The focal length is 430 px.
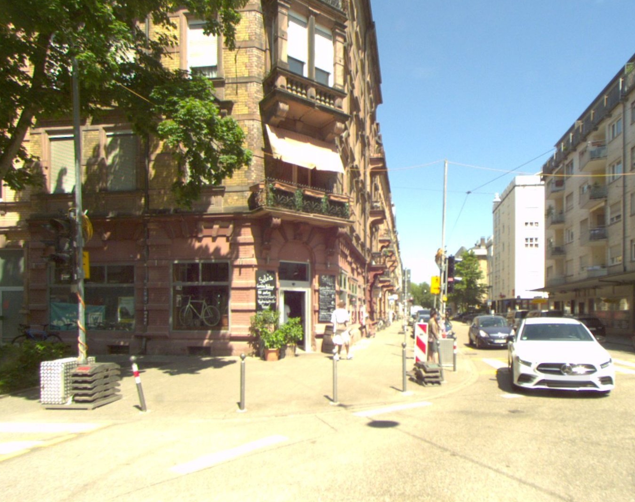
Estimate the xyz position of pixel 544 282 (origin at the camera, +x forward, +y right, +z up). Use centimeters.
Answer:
(3529, 1988, -272)

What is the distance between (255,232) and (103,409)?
266 inches

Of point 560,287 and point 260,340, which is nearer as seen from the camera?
point 260,340

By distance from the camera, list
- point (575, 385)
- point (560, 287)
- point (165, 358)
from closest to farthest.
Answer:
point (575, 385), point (165, 358), point (560, 287)

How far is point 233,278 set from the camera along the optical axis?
13.3 metres

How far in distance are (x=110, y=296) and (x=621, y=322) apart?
91.3 feet

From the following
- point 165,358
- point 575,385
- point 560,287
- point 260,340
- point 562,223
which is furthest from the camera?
point 562,223

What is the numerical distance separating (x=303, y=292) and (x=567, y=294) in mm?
28257

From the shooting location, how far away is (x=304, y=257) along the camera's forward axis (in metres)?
14.6

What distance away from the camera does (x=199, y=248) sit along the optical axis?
1371cm

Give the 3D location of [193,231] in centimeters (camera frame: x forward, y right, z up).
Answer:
(1370, -369, 50)

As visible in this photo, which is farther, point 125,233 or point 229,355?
point 125,233

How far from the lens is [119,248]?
15.1 m

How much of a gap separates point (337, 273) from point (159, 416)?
1080 centimetres

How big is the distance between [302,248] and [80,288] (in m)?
7.06

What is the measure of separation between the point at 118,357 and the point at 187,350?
231cm

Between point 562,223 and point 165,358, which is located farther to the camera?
point 562,223

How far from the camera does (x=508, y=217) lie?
5545cm

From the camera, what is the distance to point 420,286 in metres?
15.2

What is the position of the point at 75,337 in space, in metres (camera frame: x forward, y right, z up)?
(14.22, -7.59, -2.83)

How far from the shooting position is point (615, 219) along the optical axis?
2632 cm

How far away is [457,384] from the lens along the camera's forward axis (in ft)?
31.6

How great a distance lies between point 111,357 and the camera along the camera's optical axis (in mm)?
13741
